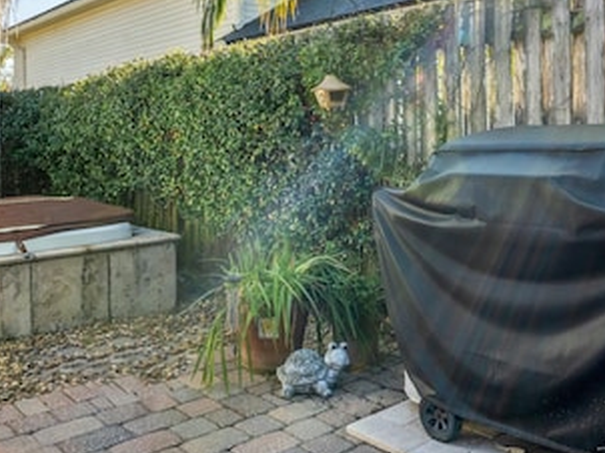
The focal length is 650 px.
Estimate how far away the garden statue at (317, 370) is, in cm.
337.8
